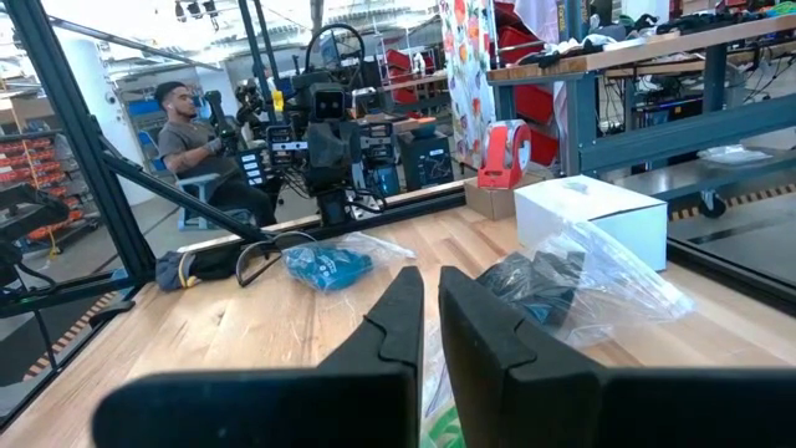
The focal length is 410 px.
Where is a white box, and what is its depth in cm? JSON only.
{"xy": [576, 199], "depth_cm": 46.8}
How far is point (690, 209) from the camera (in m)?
2.24
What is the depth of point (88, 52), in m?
4.13
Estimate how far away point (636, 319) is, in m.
0.31
